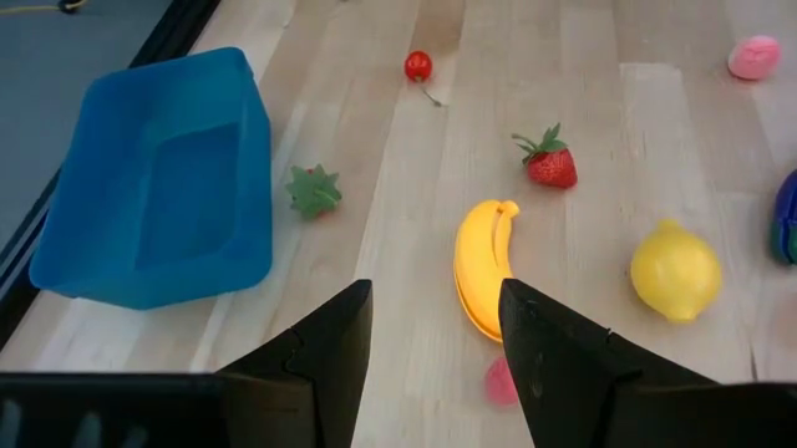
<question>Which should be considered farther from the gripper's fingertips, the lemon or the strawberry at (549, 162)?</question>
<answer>the strawberry</answer>
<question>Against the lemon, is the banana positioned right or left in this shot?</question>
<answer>left</answer>
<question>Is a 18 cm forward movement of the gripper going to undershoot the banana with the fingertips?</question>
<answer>no</answer>
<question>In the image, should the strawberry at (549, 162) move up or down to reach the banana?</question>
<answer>down</answer>
